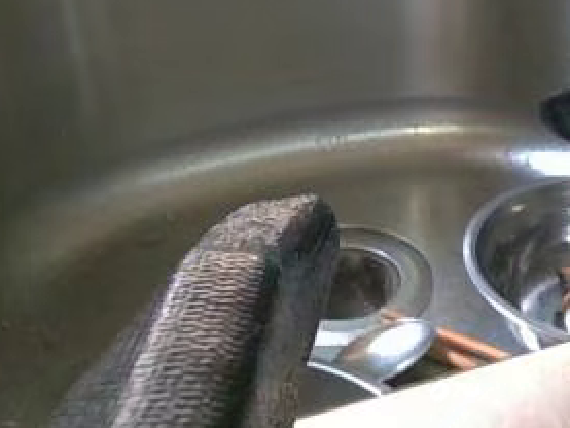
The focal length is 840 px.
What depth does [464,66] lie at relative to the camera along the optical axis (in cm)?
56.7

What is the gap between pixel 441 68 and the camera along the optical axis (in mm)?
572

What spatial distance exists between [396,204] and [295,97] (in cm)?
10.2

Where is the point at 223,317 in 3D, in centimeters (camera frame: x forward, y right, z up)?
(7.3, -0.5, -0.9)

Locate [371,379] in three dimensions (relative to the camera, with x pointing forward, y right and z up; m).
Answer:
(0.387, 0.040, -0.075)

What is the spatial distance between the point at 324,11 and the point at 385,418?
45.7cm

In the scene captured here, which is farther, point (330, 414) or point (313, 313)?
point (330, 414)

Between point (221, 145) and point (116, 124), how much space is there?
0.069 metres

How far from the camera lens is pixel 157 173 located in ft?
1.813

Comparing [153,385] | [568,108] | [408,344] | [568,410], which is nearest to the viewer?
[153,385]

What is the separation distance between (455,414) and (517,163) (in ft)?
1.502

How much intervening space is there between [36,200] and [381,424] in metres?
0.413

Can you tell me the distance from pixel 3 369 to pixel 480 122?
0.333 metres

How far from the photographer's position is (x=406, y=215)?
539 mm

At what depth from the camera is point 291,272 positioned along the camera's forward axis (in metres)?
0.086

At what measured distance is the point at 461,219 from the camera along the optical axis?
529 mm

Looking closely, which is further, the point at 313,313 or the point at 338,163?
the point at 338,163

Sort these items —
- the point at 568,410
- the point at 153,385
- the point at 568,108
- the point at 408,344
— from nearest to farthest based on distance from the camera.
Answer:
1. the point at 153,385
2. the point at 568,410
3. the point at 568,108
4. the point at 408,344

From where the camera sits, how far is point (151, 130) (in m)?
0.549

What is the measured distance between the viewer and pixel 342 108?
0.585 metres

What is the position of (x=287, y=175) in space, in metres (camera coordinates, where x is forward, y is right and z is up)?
(0.568, 0.002, 0.026)

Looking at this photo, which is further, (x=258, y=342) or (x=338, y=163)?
(x=338, y=163)

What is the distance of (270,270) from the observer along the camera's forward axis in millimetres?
81
